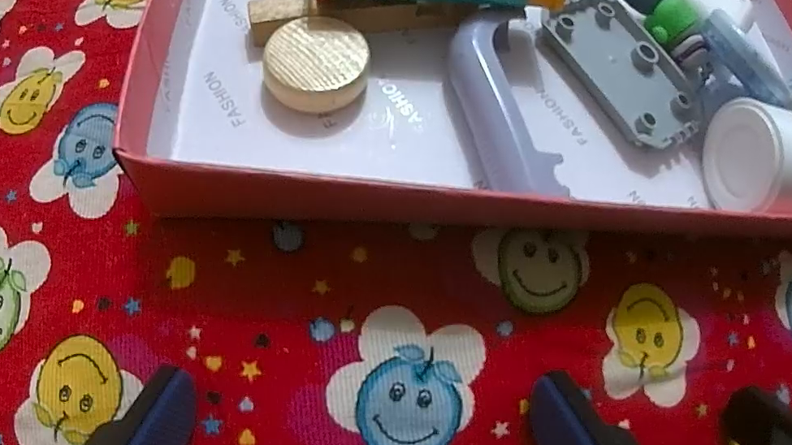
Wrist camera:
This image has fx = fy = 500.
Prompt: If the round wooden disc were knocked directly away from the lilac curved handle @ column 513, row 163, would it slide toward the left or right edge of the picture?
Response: left

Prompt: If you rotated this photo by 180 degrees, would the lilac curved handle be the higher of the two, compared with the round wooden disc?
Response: yes

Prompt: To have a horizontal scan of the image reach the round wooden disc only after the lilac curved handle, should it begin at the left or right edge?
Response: right

